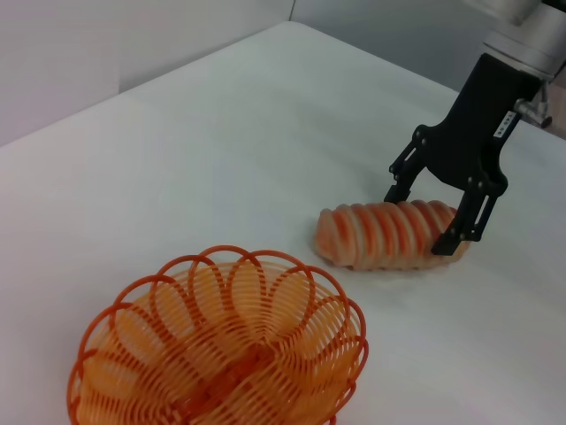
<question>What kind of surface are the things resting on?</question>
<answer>A plain white tabletop</answer>
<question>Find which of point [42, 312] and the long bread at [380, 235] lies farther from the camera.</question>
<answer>The long bread at [380, 235].</answer>
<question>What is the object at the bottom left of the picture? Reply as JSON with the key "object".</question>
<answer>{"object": "orange woven basket with a looped rim"}</answer>
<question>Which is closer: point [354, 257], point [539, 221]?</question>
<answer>Point [354, 257].</answer>
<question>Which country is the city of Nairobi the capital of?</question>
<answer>Nairobi is the capital of Kenya.</answer>
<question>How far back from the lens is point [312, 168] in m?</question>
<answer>0.518 meters.</answer>
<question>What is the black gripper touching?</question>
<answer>A striped, bread-like object</answer>
